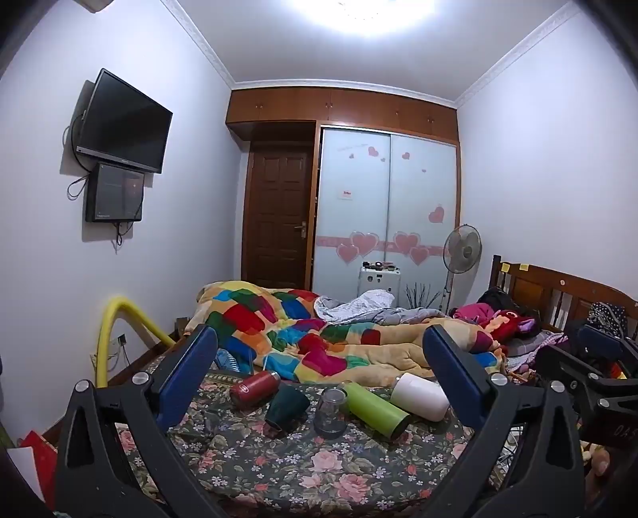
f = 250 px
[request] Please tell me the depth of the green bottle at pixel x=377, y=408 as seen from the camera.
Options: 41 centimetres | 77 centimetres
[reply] 41 centimetres
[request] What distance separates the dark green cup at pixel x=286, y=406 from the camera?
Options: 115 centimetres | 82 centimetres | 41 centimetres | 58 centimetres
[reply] 41 centimetres
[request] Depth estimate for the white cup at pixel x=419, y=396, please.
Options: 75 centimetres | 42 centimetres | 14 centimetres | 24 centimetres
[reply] 42 centimetres
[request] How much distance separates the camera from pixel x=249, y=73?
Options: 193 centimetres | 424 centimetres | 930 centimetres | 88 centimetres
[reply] 193 centimetres
